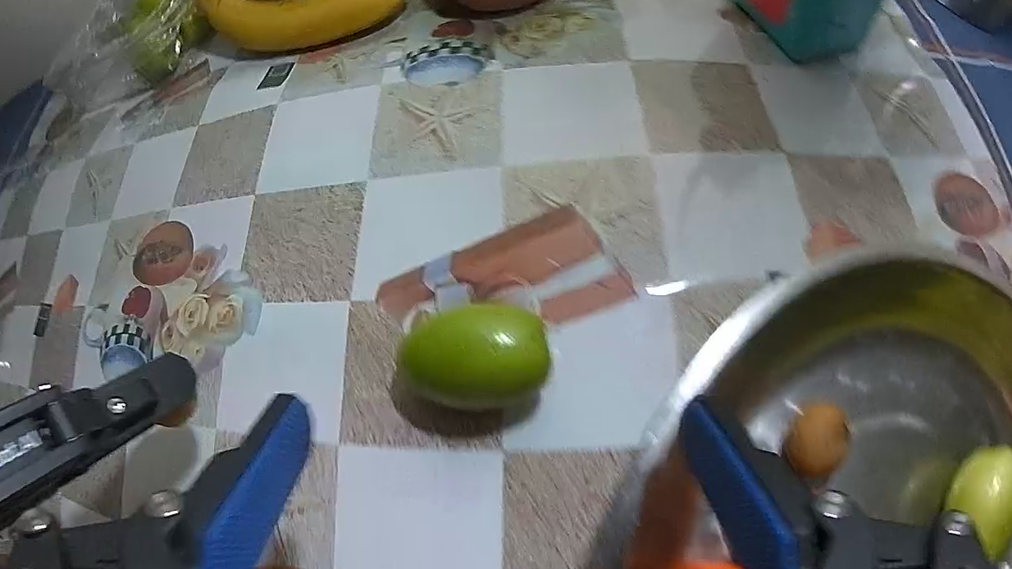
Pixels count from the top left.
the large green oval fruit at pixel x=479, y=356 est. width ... 3.5cm.
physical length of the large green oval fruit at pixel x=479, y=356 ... 5.1cm.
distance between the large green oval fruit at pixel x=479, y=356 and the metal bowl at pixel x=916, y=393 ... 18.2cm.
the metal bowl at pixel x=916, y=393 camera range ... 14.9cm.
